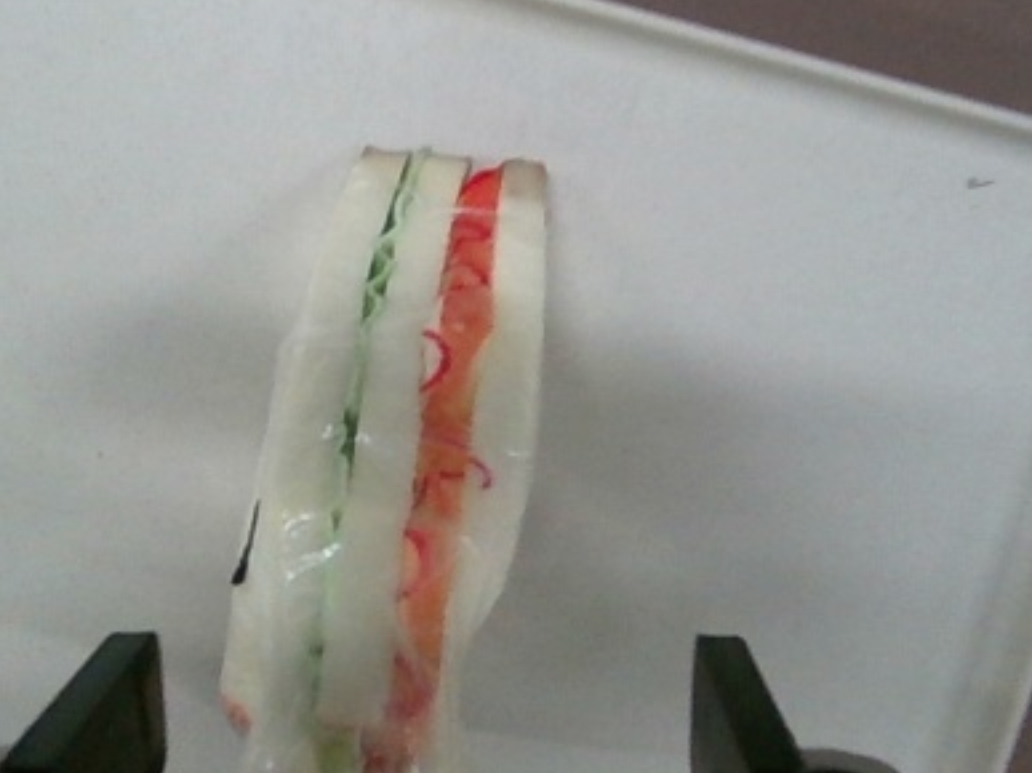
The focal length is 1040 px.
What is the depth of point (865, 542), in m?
0.28
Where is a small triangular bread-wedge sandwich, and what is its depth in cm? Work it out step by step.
Pixel: (385, 531)
Edges: (257, 480), (518, 536)
Size in pixels = √((518 - 257)² + (536 - 480)²) = 267 px
Physical size ≈ 5.2 cm
Depth = focal length · physical size / size in pixels = 1040 · 5.2 / 267 = 20.3 cm
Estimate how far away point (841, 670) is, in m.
0.29
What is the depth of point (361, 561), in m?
0.19
